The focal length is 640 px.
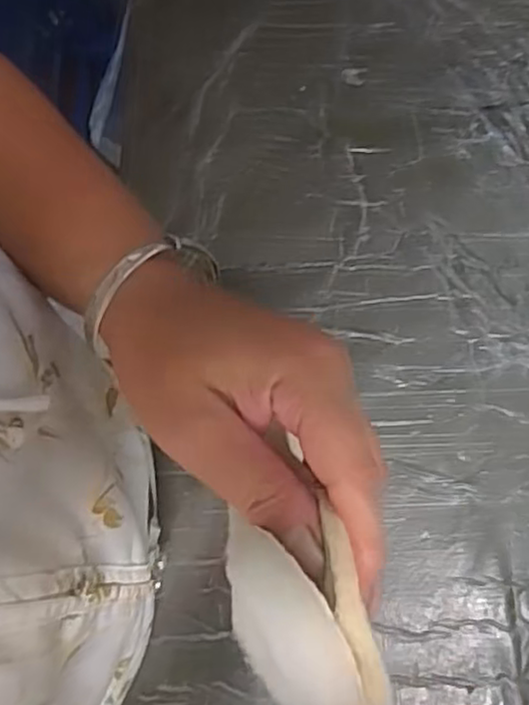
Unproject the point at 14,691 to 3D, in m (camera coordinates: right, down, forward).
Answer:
(-0.078, 0.107, 0.231)

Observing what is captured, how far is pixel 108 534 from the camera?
0.31m

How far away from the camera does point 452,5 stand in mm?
576

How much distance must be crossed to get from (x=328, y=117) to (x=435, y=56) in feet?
0.39

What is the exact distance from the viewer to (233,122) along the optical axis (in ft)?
1.88

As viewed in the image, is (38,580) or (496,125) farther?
(496,125)

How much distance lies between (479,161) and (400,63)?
0.396ft

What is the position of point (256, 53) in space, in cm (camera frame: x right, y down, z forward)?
(-0.7, -28.2, 58.6)

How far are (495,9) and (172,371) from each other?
54.5cm

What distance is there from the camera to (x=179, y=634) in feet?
1.63

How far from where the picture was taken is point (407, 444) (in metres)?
0.50

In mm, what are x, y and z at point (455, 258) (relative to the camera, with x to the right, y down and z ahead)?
(164, -81, 526)

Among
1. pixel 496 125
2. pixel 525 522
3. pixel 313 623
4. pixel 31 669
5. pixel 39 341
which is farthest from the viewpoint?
pixel 496 125

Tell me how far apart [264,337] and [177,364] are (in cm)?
3.0

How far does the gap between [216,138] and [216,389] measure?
416 millimetres

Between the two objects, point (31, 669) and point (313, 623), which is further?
point (31, 669)

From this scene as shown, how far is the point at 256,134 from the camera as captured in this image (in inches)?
22.47

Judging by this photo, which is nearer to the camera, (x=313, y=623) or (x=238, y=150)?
(x=313, y=623)

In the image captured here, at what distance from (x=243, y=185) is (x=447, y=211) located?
0.595ft

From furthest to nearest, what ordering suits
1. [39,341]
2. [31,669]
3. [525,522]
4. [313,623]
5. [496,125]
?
[496,125] → [525,522] → [39,341] → [31,669] → [313,623]

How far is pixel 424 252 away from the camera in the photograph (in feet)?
1.74

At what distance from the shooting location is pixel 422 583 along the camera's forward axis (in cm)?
48.3

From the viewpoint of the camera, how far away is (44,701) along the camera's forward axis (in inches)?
9.62
